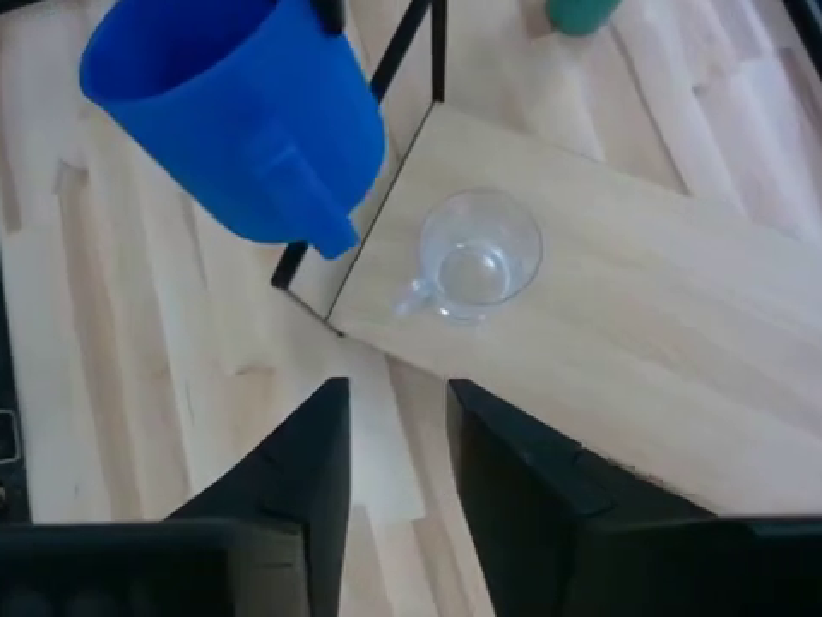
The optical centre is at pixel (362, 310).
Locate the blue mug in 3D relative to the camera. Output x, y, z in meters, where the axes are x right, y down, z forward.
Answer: -0.038, -0.063, 0.155
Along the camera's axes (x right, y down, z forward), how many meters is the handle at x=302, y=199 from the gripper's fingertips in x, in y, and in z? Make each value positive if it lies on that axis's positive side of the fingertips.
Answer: -0.029, -0.052, 0.067
